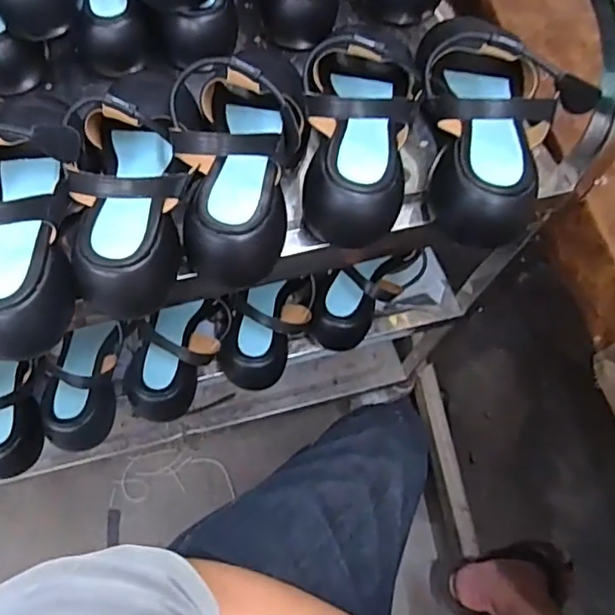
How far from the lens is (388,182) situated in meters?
0.440

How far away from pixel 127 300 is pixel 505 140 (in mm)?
320

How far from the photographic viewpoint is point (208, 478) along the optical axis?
1089mm

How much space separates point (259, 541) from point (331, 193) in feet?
1.090

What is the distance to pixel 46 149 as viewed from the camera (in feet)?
1.232

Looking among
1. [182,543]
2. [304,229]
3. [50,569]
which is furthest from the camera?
[182,543]

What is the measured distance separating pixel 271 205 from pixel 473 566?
698mm

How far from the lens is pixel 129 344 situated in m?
0.697

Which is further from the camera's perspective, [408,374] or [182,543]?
[408,374]

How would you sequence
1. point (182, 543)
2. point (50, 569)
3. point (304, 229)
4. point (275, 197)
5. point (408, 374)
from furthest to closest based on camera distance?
point (408, 374) > point (182, 543) > point (304, 229) > point (275, 197) > point (50, 569)

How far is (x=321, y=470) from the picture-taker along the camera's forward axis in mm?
630

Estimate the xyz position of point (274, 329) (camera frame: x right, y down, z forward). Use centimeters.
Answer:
(-4.3, 2.0, 66.5)

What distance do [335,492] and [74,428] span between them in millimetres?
281

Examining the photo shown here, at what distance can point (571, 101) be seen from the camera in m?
0.467

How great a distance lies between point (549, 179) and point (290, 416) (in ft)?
2.269

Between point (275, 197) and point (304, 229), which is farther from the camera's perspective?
point (304, 229)

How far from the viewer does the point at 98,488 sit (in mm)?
1049

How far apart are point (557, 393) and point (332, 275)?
2.312 feet

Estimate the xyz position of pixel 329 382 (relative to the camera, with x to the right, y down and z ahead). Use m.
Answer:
(0.027, 0.116, 1.001)

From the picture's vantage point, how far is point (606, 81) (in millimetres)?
465

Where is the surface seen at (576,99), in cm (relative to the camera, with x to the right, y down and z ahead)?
(20.3, -16.4, 46.5)

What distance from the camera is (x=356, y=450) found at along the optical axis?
0.658m
